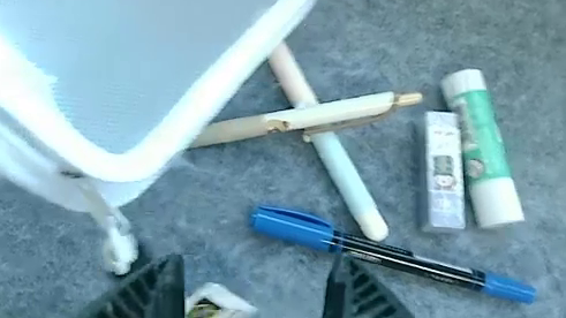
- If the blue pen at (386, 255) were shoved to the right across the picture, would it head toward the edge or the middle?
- the edge
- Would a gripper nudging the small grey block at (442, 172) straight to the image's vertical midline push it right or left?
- left
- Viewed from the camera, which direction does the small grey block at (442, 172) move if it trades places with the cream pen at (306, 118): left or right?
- left
